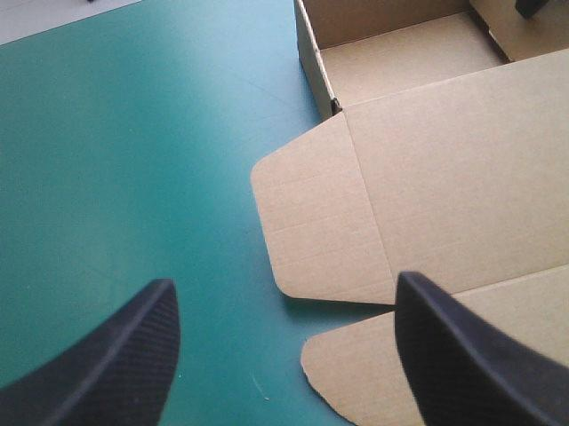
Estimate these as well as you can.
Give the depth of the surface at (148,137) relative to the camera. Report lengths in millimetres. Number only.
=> 538
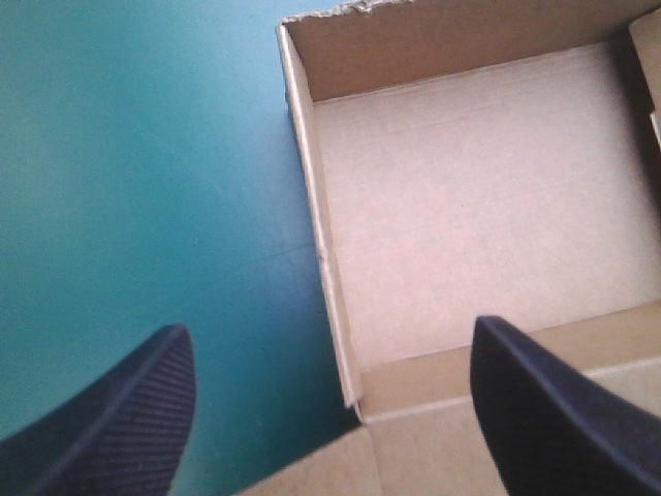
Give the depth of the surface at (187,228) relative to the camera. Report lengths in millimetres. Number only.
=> 333
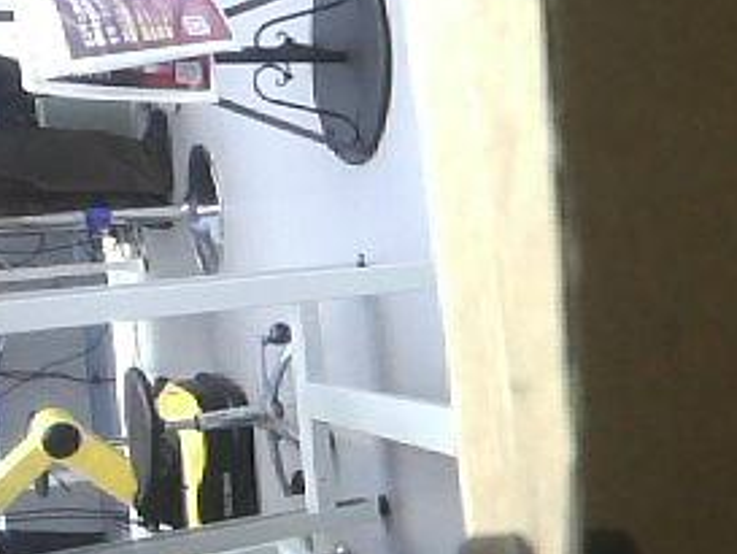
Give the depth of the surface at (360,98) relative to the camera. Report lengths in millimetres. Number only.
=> 2266
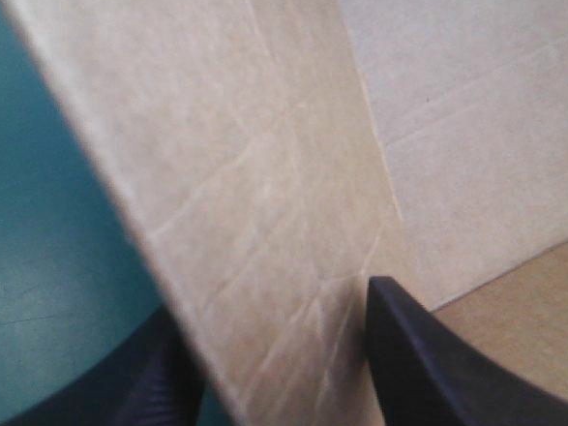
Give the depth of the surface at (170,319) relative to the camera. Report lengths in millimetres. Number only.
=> 98
